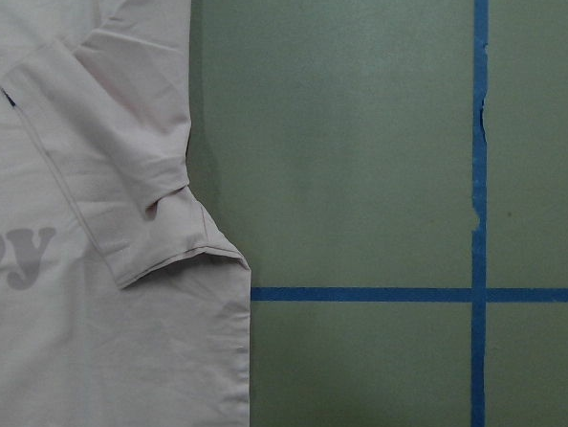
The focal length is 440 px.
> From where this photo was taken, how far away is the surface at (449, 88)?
31.4 cm
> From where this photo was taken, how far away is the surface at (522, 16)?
31.4 cm
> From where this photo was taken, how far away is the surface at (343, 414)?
31.1 cm
